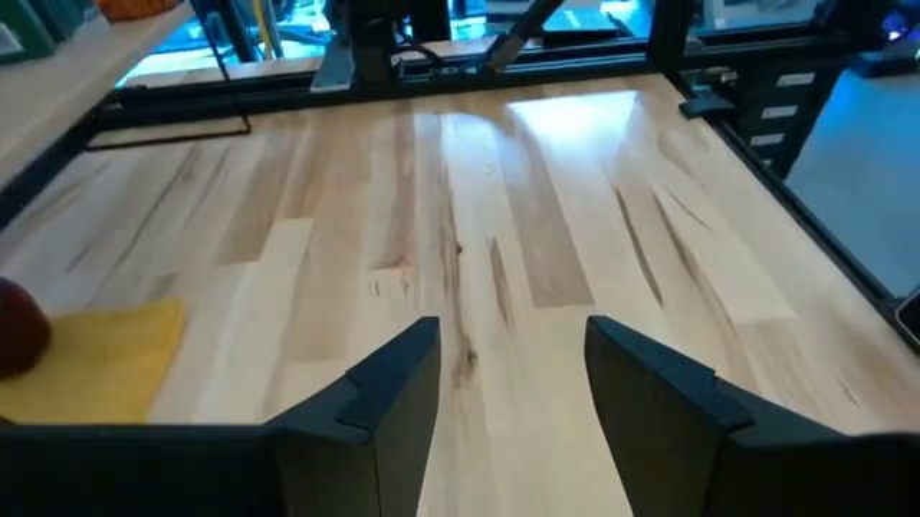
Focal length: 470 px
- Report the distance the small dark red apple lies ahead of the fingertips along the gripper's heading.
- approx. 178 mm
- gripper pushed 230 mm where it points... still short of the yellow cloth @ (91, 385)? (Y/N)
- N
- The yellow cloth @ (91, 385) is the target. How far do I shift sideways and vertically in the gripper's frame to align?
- left by 261 mm and down by 127 mm
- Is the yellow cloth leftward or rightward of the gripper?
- left
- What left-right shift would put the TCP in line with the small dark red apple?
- left by 304 mm
